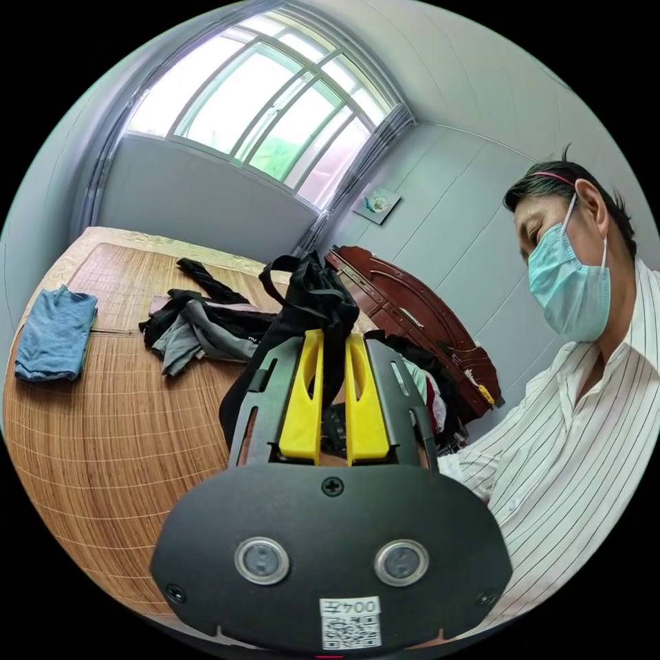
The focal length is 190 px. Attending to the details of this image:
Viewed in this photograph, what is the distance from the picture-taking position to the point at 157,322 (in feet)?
1.556

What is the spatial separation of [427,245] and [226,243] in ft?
7.438

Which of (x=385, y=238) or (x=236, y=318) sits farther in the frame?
(x=385, y=238)

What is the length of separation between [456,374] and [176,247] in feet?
7.602

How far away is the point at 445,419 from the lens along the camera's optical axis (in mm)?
1165

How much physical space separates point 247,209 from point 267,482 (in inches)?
94.78

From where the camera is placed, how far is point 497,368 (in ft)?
4.819

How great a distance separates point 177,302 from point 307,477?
0.736 meters

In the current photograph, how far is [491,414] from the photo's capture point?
58.10 inches

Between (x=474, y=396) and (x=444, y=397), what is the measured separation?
0.564 metres

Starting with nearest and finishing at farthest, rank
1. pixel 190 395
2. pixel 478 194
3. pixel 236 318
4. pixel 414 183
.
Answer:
pixel 190 395
pixel 236 318
pixel 478 194
pixel 414 183

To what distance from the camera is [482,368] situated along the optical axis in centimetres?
150.4

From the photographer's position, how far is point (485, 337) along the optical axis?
1550 mm

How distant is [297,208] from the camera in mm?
2176

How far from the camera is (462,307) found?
169.3cm

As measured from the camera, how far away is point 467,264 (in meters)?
1.624

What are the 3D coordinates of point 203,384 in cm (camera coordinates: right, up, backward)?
(-37.7, -14.3, -48.7)

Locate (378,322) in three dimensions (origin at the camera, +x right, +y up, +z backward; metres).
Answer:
(0.492, 0.145, -1.979)

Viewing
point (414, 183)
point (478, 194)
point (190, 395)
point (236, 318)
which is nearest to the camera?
point (190, 395)

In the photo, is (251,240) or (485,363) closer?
(485,363)

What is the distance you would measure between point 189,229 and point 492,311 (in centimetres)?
310.8

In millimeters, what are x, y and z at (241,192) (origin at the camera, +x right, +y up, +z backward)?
(-936, 1499, -1566)

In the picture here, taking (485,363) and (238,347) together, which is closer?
(238,347)
